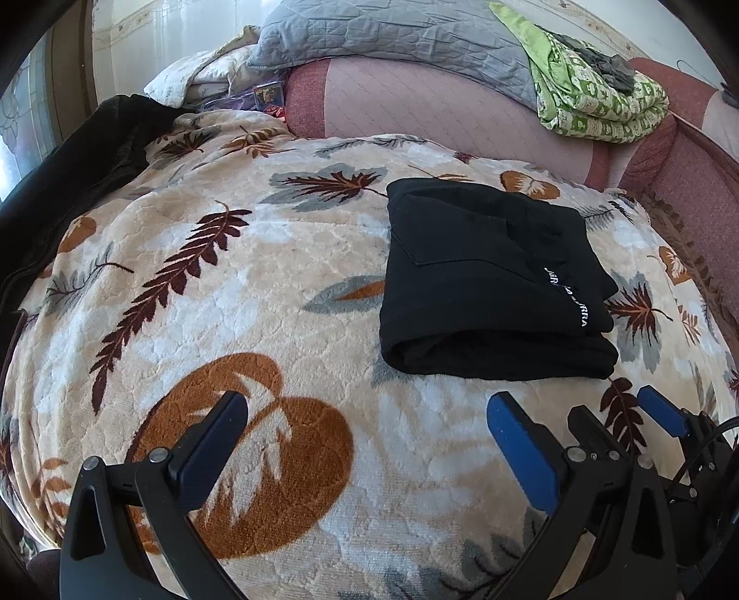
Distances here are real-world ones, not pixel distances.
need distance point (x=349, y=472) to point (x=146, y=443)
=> 11.9 centimeters
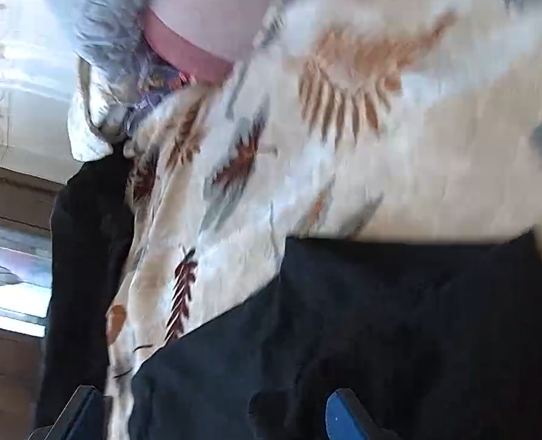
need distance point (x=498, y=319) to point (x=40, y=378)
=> 74.0 centimeters
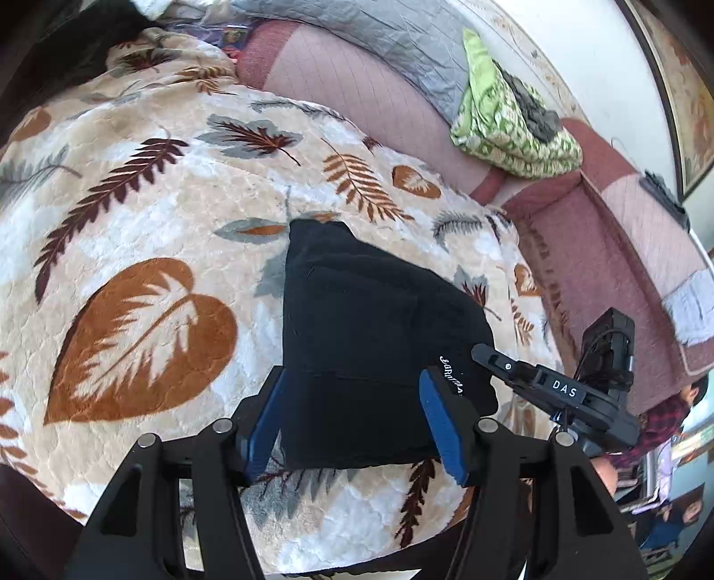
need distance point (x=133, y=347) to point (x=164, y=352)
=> 2.4 centimeters
